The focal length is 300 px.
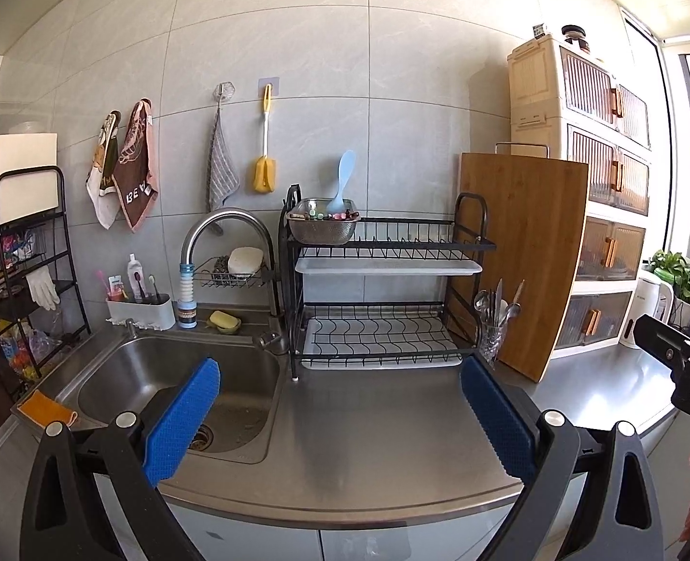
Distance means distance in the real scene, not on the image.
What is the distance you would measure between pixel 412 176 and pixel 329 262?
34.6 centimetres

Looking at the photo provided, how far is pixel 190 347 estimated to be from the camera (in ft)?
2.49

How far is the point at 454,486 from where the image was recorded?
35.8cm

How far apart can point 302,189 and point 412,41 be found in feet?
1.68

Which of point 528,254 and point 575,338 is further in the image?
point 575,338

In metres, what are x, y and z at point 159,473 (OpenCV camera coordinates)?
(-0.054, 0.057, 0.061)

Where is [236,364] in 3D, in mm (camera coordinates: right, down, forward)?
(-301, 235, 769)

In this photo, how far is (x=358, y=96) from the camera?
25.37 inches

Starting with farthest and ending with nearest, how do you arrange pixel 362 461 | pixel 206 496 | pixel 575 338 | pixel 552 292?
pixel 575 338 > pixel 552 292 > pixel 362 461 > pixel 206 496

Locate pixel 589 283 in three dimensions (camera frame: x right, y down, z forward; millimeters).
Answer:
(631, 13, 574)

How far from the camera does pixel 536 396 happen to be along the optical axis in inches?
20.83

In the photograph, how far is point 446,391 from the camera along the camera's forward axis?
1.889 ft

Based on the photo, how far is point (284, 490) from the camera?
358 millimetres

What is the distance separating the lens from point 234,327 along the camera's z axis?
781 millimetres

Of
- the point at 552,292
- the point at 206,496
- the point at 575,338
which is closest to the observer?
the point at 206,496

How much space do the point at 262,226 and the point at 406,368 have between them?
0.45 metres

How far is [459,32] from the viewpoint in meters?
0.56

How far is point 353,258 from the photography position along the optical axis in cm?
57.0

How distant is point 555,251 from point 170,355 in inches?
40.70

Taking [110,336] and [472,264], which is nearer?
[472,264]

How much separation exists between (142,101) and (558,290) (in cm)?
115.6

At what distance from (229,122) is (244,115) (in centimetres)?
4.5

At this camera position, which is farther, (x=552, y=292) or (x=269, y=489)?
(x=552, y=292)
